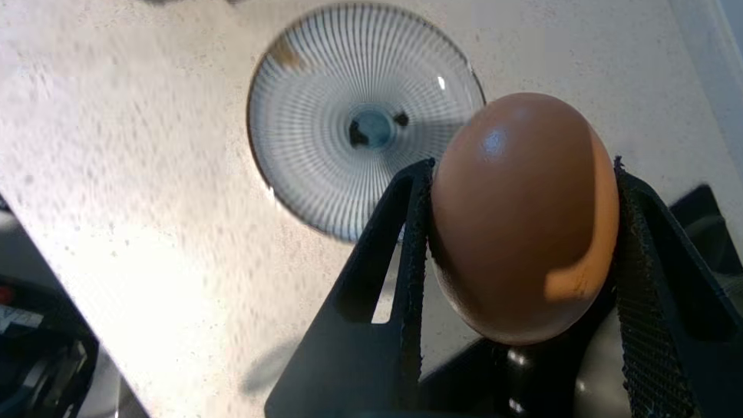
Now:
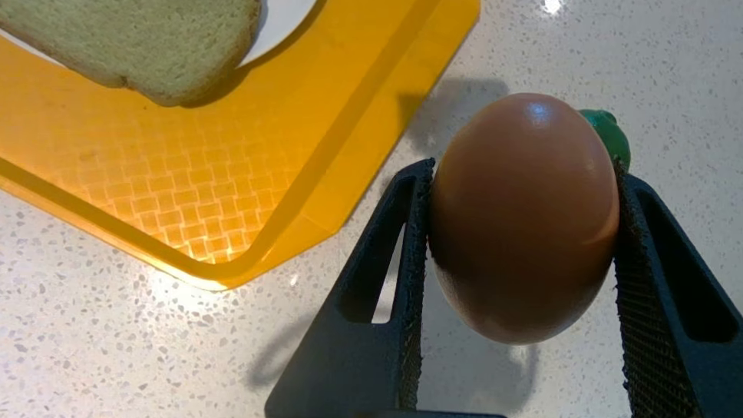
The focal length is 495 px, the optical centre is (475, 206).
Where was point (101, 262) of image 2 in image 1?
out of view
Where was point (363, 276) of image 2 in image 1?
on the gripper
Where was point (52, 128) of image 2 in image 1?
out of view
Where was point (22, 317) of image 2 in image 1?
out of view
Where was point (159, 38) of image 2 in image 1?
out of view
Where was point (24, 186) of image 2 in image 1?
out of view
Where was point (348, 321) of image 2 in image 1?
on the gripper
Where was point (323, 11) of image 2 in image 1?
out of view
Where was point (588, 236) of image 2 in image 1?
on the gripper
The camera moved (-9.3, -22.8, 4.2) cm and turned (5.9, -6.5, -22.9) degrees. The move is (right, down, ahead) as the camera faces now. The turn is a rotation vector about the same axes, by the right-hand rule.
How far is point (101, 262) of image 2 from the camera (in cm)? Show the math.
Match in image 1: out of view, so can't triangulate
Estimated depth ≈ 27.8 cm
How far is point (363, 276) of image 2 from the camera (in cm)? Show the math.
Match in image 1: it moves with the camera, so can't triangulate
Estimated depth ≈ 9.2 cm
